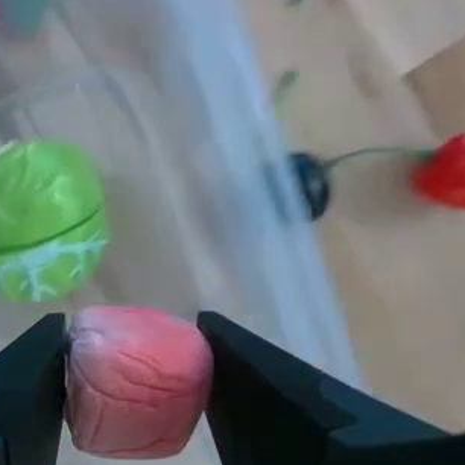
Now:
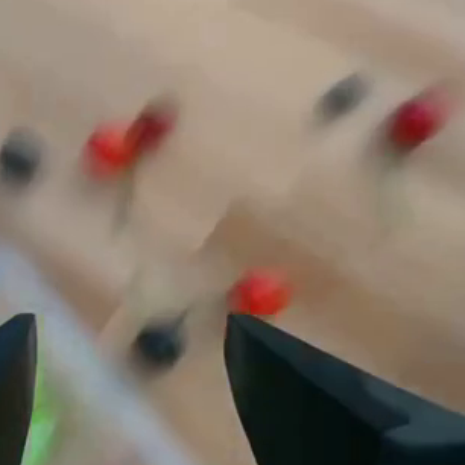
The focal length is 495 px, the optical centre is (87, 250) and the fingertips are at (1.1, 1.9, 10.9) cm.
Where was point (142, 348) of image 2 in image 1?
[296, 169]
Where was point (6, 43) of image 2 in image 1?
out of view
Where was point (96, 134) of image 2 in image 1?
out of view
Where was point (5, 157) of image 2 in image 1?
out of view
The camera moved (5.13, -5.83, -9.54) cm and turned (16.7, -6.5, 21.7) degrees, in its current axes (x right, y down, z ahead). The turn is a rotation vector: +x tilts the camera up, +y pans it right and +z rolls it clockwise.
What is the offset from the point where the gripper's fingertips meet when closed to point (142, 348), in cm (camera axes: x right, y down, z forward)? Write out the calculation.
Same point in image 1: (296, 169)
Lens distortion: small
With the camera's turn undone = (296, 169) rotated by (-16.7, 6.5, -21.7) degrees = (338, 226)
Disparity in x = 338 - 142 = 196 px
Pixels from centre = 338 - 87 = 251 px
Depth = (focal length * move right - pixels from centre * move ahead) / disparity = (495 * 5.13 - 251 * (-9.54)) / 196 = (2539.35 - (-2394.54)) / 196 = 4933.89 / 196 = 25.2 cm
Right of the camera = (x - centre x) * depth / focal length = (142 - 87) * 25.2 / 495 = 2.8 cm
Down from the camera = (y - centre y) * depth / focal length = (348 - 250) * 25.2 / 495 = 5.0 cm
From the fingertips = (right, down, depth) - fingertips = (2.8, 5.0, 25.2) - (1.1, 1.9, 10.9) = (1.7, 3.1, 14.3) cm
If I closed now, would that point be between the fingertips? no
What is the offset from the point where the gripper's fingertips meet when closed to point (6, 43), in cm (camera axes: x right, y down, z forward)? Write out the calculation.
Same point in image 1: out of view, so can't triangulate
Estimated depth: about 30.4 cm
Right of the camera = (x - centre x) * depth / focal length = (6 - 87) * 30.4 / 495 = -5.0 cm
Down from the camera = (y - centre y) * depth / focal length = (43 - 250) * 30.4 / 495 = -12.7 cm
From the fingertips = (right, down, depth) - fingertips = (-5.0, -12.7, 30.4) - (1.1, 1.9, 10.9) = (-6.1, -14.6, 19.5) cm
If I closed now, would that point be between the fingertips? no
